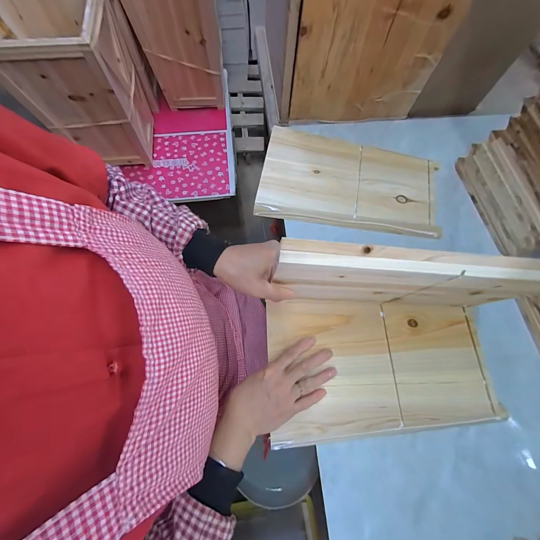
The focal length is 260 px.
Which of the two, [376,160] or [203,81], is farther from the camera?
[203,81]

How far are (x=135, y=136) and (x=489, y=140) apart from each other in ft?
2.880

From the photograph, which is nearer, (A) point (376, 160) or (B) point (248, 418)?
(B) point (248, 418)

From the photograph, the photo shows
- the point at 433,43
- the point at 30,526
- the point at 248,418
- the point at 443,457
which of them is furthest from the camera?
the point at 433,43

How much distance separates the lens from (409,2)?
41.6 cm

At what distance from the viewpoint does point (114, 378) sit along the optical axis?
17.8 cm

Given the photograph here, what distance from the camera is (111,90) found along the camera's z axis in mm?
624

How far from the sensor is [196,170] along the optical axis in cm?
89.1

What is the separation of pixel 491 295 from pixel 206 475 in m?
0.449

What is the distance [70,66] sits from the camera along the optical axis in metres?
0.568

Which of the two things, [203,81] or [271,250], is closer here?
[271,250]

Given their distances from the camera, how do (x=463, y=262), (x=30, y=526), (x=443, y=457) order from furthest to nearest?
(x=443, y=457) > (x=463, y=262) > (x=30, y=526)

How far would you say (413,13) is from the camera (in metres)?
0.431

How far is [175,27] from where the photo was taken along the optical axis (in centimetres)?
73.1

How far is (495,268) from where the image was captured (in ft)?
0.901

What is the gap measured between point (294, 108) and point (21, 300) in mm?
615

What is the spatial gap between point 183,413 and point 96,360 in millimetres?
82

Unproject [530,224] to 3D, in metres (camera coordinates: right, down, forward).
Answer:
(0.459, -0.081, 0.450)

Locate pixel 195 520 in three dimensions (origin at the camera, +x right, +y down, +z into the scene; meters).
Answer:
(-0.082, 0.277, 0.282)

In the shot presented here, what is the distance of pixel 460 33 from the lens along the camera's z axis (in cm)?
49.2

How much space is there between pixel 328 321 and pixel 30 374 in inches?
14.87

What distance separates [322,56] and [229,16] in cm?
108.4

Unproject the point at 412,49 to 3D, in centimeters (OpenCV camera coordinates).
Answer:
(27.0, -41.8, 48.4)
